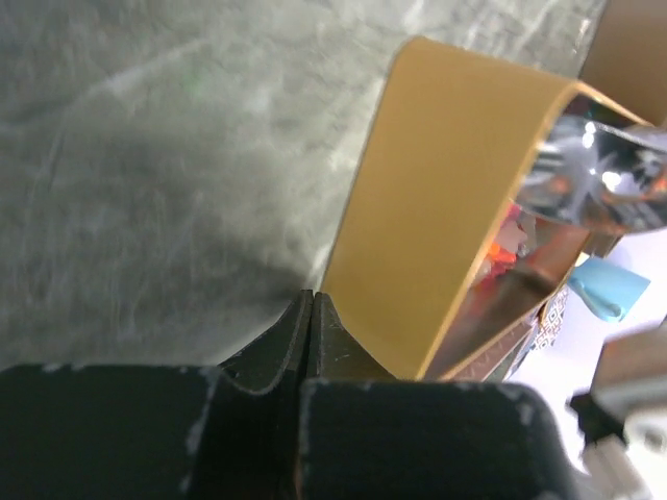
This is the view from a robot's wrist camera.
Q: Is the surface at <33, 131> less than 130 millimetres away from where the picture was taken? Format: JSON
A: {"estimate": true}
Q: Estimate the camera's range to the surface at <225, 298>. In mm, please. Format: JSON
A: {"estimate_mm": 126}
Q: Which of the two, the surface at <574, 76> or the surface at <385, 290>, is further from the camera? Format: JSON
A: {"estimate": "surface at <574, 76>"}
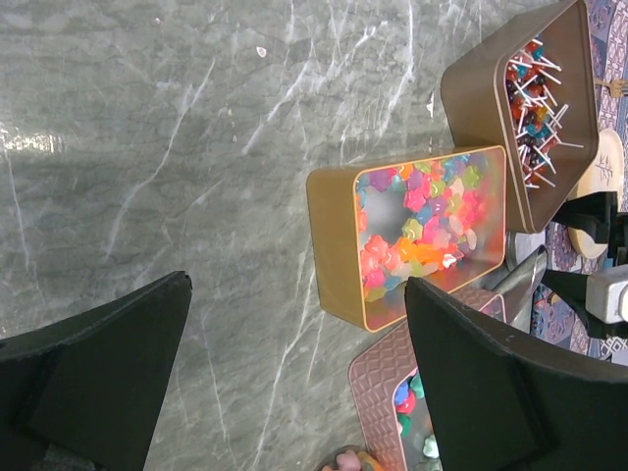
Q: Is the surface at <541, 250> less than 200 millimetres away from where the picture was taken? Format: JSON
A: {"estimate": false}
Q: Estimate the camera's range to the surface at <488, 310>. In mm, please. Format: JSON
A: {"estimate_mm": 402}
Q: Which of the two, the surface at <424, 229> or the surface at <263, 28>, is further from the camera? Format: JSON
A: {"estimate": "surface at <424, 229>"}
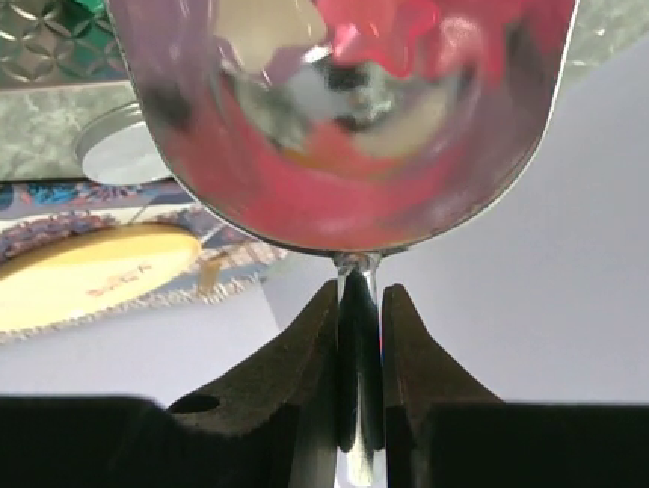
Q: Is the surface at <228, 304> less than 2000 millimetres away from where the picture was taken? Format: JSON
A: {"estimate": true}
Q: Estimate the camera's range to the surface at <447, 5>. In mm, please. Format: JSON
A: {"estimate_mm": 105}
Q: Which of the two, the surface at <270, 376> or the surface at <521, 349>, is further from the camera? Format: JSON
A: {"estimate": "surface at <521, 349>"}
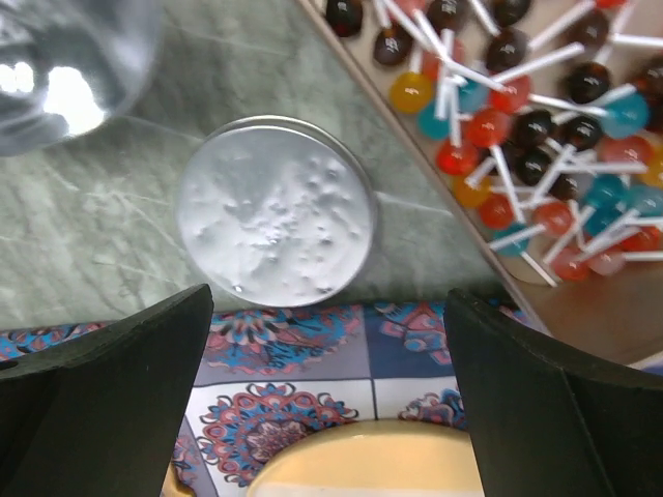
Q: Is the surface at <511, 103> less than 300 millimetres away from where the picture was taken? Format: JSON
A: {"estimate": true}
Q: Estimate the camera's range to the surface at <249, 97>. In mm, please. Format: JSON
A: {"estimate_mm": 159}
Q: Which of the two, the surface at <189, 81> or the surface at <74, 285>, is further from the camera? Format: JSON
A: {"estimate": "surface at <74, 285>"}
